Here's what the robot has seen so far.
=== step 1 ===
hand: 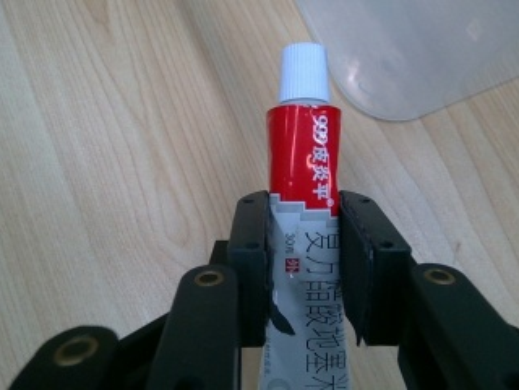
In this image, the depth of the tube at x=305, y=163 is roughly 8.6 centimeters.
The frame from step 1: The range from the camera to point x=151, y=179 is 14.9 centimeters.
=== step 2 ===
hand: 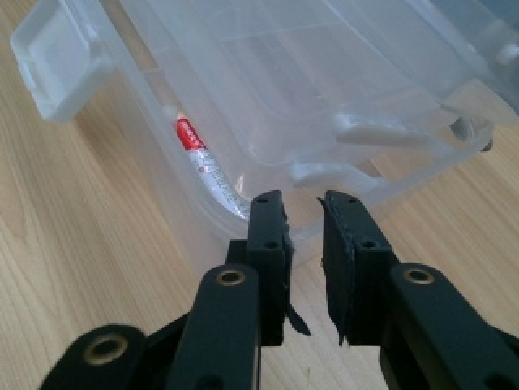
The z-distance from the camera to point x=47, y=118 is 18.7 centimeters.
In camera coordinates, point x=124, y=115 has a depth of 26.4 centimeters.
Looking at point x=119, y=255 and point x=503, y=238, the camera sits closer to point x=119, y=255.
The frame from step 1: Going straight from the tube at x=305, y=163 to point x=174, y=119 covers 8.7 centimeters.
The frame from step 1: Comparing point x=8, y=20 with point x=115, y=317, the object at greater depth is point x=8, y=20.
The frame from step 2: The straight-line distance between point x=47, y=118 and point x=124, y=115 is 8.0 centimeters.
